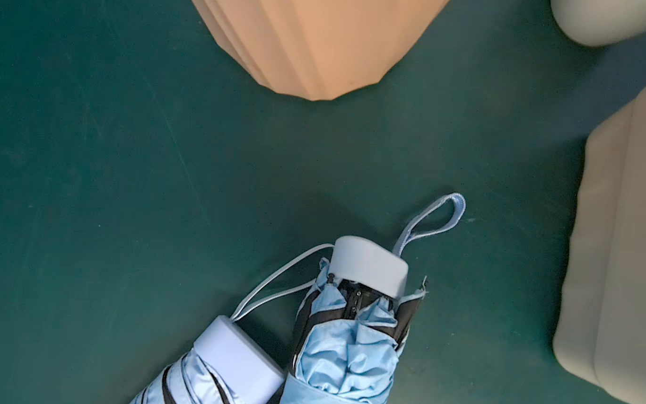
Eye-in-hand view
more distant: pixel <611, 228> or pixel <506, 102> ... Pixel <506, 102>.
pixel <130, 102> depth ... 21.8cm.
measured depth of pixel <279, 306> ... 19.8cm.
nearer item, pixel <293, 383> vs pixel <505, 254> ... Pixel <293, 383>.
Distance (pixel <293, 383>, pixel <130, 102>) ... 19.3cm.
pixel <170, 206> camera range ... 20.6cm.
